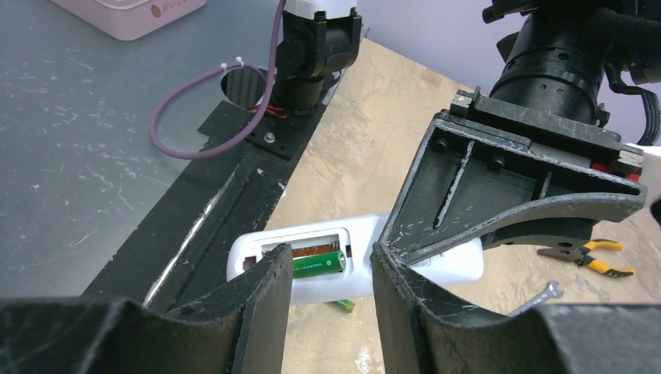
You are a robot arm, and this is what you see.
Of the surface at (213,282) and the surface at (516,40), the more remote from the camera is the surface at (213,282).
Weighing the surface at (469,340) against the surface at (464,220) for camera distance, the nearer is the surface at (469,340).
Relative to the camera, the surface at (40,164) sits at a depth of 33.0 cm.
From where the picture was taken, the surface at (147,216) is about 33.4 cm away.
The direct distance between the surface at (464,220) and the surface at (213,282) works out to 24.6 cm.
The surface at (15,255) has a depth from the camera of 28.2 cm.
